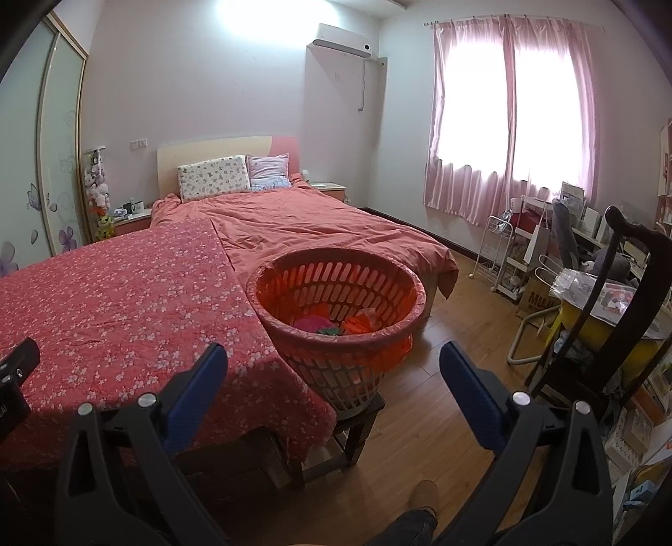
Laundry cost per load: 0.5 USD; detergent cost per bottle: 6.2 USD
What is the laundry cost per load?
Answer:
0.5 USD
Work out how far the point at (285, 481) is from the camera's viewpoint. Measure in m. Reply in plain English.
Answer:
About 0.65 m.
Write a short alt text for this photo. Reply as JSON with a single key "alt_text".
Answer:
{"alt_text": "Bedroom seen from between two gripper jaws, with a plastic basket in front of a bed and a cluttered area by the window"}
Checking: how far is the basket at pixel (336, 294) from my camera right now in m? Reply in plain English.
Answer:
0.56 m from the camera.
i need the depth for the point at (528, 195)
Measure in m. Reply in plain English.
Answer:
Estimated at 1.62 m.
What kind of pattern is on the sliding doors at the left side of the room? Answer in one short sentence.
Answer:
The pale doors are decorated with purple flowers and butterfly-like shapes.
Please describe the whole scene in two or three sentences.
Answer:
This is a bright bedroom with a wooden-look floor, a large bed and a window with curtains drawn across it. A plastic basket with a few items inside stands on a small dark stool in the foreground, between the jaws of a gripper. The right side of the room is cluttered with a dark chair, shelves and assorted belongings.
